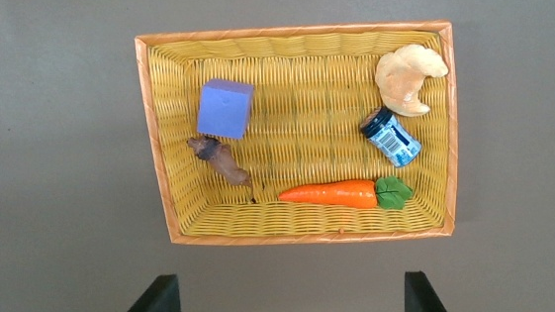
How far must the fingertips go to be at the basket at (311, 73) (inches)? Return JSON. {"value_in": 15.7}
